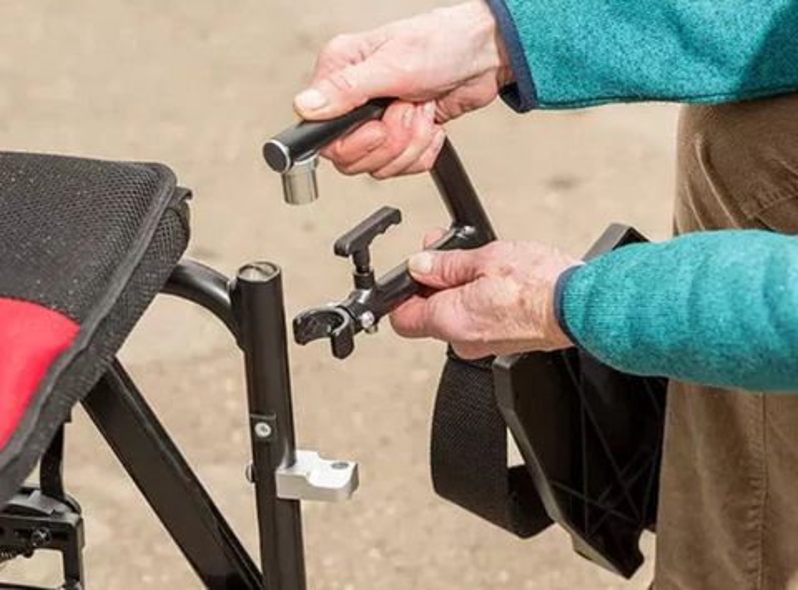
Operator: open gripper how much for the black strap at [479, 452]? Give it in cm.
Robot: 4.8 centimeters
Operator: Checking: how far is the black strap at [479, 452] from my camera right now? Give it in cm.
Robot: 134.8 centimeters
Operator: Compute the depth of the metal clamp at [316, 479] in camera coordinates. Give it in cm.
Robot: 117.7 centimeters
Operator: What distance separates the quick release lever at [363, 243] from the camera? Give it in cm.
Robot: 120.5 centimeters
